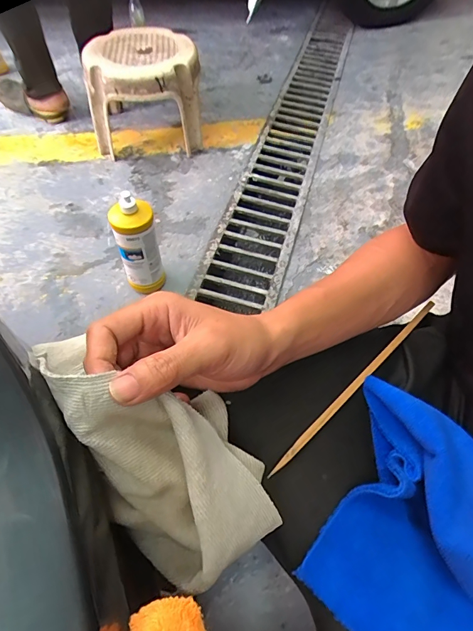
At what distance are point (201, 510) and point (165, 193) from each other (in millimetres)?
951

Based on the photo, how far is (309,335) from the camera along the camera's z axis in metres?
0.319

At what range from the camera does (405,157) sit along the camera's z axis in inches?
44.98

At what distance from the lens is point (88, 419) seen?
0.728 ft

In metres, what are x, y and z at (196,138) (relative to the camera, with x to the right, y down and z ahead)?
(-0.118, -0.524, 1.124)

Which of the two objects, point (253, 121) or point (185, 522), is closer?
point (185, 522)

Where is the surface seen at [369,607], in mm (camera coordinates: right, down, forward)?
(101, 220, 287)

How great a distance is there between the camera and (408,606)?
0.295 metres

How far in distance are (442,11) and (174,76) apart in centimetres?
123.5

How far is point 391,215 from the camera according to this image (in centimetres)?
100.9

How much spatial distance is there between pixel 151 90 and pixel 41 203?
41.0 centimetres

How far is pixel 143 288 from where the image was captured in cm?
84.2

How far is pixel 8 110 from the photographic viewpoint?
120.8 cm

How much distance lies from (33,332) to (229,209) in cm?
56.1

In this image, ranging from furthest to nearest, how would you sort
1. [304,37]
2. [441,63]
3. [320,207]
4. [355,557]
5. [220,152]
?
[304,37]
[441,63]
[220,152]
[320,207]
[355,557]

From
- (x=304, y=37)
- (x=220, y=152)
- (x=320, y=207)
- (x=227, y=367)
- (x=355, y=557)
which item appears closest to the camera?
(x=227, y=367)

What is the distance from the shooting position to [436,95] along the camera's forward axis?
4.316ft

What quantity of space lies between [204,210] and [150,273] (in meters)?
0.301

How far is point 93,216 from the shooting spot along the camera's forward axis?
99.8 centimetres

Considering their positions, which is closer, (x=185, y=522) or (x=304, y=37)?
(x=185, y=522)

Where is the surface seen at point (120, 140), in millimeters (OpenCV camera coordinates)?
(-352, -530, 1151)

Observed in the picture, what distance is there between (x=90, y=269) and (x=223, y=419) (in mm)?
709

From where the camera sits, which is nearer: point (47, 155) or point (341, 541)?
point (341, 541)
